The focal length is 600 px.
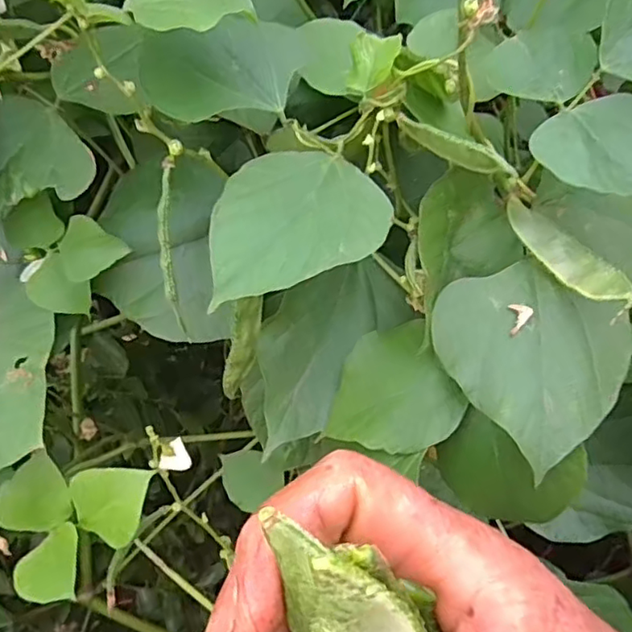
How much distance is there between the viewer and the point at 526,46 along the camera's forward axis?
248 mm

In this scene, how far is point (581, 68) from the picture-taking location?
232mm

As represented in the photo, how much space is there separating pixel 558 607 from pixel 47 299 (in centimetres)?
23.0

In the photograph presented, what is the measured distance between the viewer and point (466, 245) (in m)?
0.270

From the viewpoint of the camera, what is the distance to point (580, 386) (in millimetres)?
229

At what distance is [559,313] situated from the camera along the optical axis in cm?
23.6

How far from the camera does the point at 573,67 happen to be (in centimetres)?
23.4

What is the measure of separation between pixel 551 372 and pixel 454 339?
0.038 meters

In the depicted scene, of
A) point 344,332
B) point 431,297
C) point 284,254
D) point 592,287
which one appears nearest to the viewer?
point 284,254

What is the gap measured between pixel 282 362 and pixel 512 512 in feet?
0.380

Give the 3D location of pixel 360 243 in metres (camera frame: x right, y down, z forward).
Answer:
(0.015, -0.024, 0.199)

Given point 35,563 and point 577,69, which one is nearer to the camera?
point 577,69

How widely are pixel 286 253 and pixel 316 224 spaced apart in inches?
0.64

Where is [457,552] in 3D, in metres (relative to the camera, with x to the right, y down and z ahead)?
(0.032, 0.053, 0.135)

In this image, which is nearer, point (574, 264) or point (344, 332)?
point (574, 264)

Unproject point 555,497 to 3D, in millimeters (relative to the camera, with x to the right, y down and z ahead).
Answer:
(95, 72, 238)

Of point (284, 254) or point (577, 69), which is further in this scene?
point (577, 69)

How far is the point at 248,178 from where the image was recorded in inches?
8.35

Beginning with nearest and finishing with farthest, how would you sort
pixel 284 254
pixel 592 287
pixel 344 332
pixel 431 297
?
1. pixel 284 254
2. pixel 592 287
3. pixel 431 297
4. pixel 344 332

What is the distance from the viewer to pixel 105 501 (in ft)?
0.859

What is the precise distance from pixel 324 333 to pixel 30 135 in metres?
0.154

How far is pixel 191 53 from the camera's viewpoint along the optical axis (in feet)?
0.724

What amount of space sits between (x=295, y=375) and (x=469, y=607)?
0.149m
